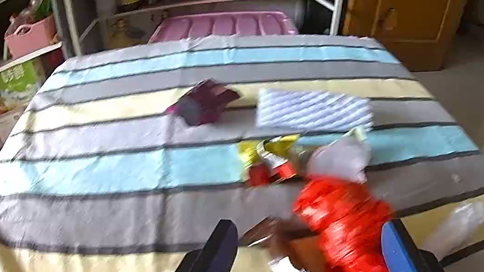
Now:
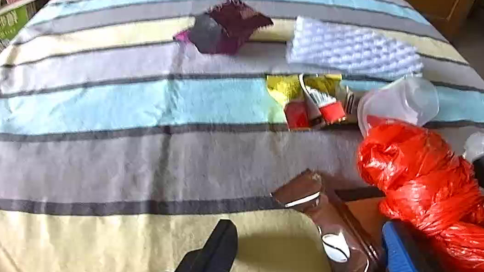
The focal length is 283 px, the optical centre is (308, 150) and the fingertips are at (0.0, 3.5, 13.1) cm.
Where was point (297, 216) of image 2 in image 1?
[258, 252]
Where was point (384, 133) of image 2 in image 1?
[312, 189]
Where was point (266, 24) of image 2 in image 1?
[235, 98]
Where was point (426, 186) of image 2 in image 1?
[342, 228]
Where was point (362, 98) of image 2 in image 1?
[312, 155]
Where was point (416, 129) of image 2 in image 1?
[339, 183]
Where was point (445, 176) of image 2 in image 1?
[357, 219]
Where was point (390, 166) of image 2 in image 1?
[317, 213]
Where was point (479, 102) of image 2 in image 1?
[436, 136]
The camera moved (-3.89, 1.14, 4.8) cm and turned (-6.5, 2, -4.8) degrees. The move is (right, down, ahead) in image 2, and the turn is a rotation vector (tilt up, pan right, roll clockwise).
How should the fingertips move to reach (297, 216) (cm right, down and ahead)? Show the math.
Match in image 1: (258, 252)
Lens distortion: too large to triangulate
Estimated depth ≈ 13.7 cm
Right of the camera = (x - centre x) * depth / focal length = (297 - 308) * 13.7 / 283 = -0.5 cm
Down from the camera = (y - centre y) * depth / focal length = (216 - 150) * 13.7 / 283 = 3.2 cm
Offset = (right, down, depth) - fingertips = (-0.5, 3.2, 13.7) - (0.0, 3.5, 13.1) = (-0.5, -0.3, 0.6) cm
Between the fingers? maybe
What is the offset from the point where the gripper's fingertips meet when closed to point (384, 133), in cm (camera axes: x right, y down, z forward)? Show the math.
Match in image 1: (312, 189)
Lens distortion: small
Without the rotation = (312, 189) rotated by (6.5, -2, 4.8) degrees = (300, 156)
Shift in x = 300 - 384 = -84 px
Pixels from centre = 300 - 308 = -8 px
Depth = (focal length * move right - pixels from centre * move ahead) / shift = (283 * (-3.89) - (-8) * 4.8) / (-84) = (-1100.87 - (-38.4)) / (-84) = -1062.47 / (-84) = 12.6 cm
Right of the camera = (x - centre x) * depth / focal length = (384 - 308) * 12.6 / 283 = 3.4 cm
Down from the camera = (y - centre y) * depth / focal length = (133 - 150) * 12.6 / 283 = -0.8 cm
Offset = (right, down, depth) - fingertips = (3.4, -0.8, 12.6) - (0.0, 3.5, 13.1) = (3.4, -4.3, -0.5) cm
Between the fingers? no
